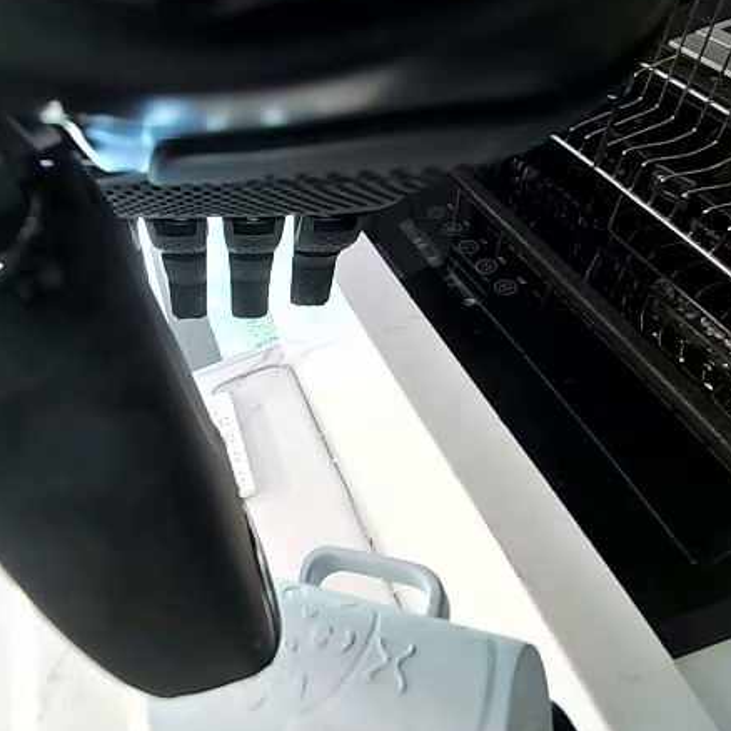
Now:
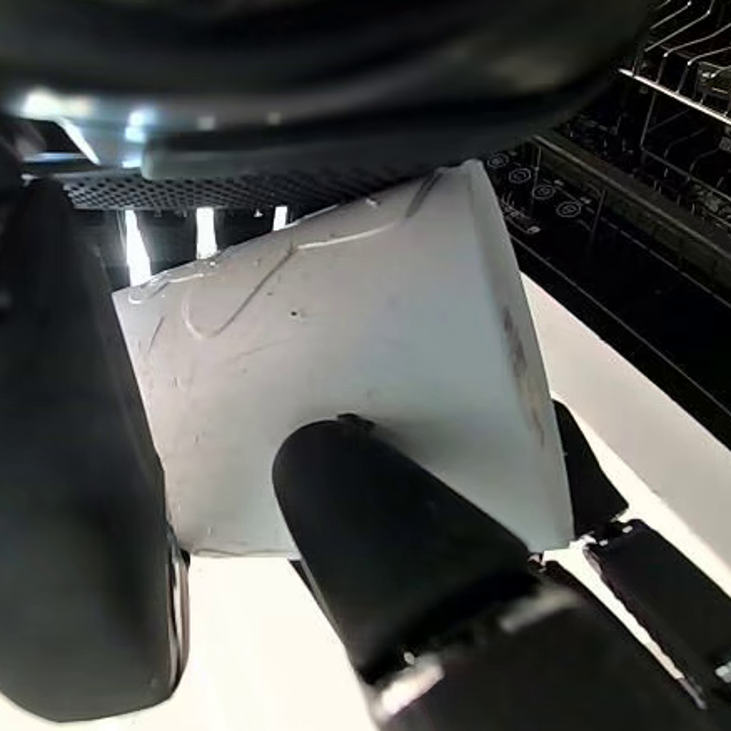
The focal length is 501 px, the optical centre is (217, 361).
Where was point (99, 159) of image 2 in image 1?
on the gripper
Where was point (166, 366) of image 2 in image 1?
out of view
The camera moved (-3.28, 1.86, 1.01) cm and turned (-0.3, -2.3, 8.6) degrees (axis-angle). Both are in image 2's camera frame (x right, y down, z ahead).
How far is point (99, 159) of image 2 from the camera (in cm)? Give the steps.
Same point in image 1: it moves with the camera, so can't triangulate
Depth by eye ≈ 5.8 cm
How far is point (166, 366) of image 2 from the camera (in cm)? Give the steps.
Same point in image 1: out of view, so can't triangulate
Depth by eye ≈ 10.6 cm
